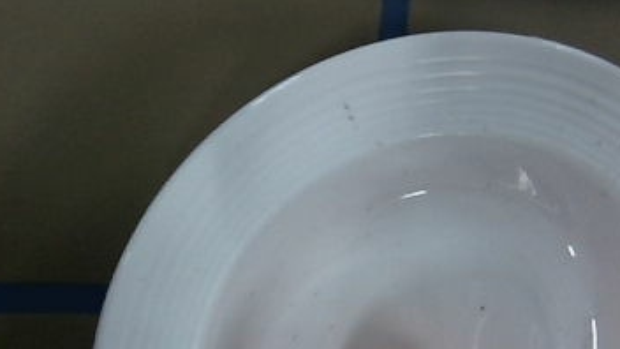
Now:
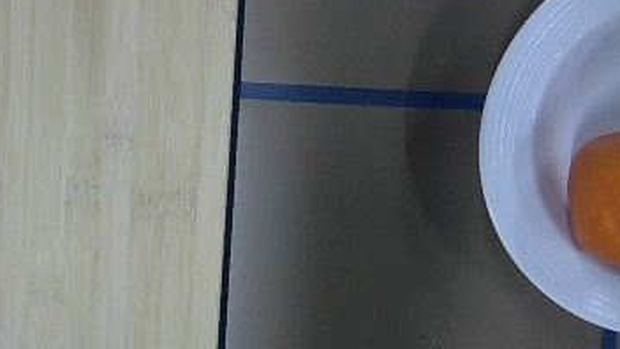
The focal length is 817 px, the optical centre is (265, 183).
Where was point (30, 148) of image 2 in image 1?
out of view
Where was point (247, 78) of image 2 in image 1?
out of view
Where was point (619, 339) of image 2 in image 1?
out of view
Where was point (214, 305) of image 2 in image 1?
out of view
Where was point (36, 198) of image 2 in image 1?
out of view
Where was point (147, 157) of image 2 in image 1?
out of view
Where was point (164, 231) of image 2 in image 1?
out of view
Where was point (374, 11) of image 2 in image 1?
out of view
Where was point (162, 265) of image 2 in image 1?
out of view
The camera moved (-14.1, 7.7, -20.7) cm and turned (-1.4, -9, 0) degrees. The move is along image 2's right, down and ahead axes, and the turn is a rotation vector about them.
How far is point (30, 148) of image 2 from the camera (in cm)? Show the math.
In image 1: out of view, so can't triangulate
Depth ~ 47.1 cm
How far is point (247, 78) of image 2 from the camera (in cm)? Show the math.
In image 1: out of view, so can't triangulate
Depth ~ 47.6 cm
